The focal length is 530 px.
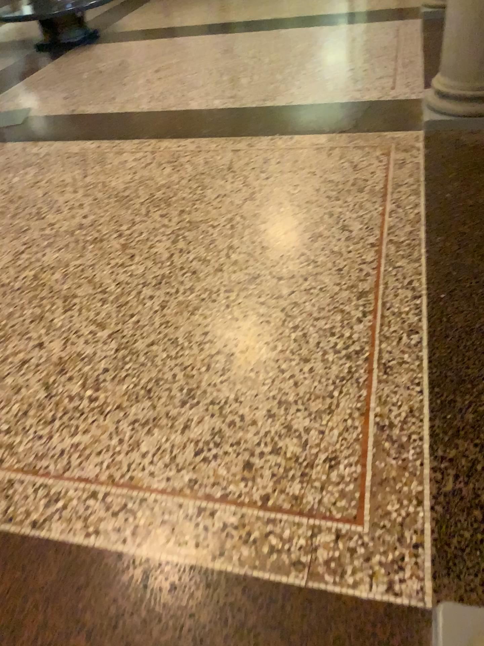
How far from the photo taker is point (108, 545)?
4.77 feet

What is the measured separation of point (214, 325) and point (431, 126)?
212 cm

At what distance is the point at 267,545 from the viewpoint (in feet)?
4.61

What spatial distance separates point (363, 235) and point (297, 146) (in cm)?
110

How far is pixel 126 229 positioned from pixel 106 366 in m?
1.00

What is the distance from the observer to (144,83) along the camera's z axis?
481 centimetres

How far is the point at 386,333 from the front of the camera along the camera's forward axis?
1955 mm

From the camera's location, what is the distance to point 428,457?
5.07 ft

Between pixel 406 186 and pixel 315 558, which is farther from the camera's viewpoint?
pixel 406 186

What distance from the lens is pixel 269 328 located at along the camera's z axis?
6.74 feet

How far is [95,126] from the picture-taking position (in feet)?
13.3

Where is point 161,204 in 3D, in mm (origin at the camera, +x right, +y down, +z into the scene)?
(-438, -614, 2939)

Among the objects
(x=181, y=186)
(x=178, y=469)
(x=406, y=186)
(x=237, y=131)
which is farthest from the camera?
(x=237, y=131)

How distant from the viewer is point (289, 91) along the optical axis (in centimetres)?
414

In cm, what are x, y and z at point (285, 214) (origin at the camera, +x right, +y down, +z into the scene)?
(22, -51, 270)

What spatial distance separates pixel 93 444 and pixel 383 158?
2256 millimetres

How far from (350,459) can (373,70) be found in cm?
360

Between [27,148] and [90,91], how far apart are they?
1.28 metres

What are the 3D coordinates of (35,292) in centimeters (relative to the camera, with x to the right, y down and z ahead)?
(-94, -11, 244)

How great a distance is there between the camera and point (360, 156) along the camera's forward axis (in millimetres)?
3102

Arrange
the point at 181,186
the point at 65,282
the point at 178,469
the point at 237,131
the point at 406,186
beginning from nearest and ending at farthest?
the point at 178,469
the point at 65,282
the point at 406,186
the point at 181,186
the point at 237,131

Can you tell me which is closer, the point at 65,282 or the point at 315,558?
the point at 315,558

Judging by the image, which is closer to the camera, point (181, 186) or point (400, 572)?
point (400, 572)
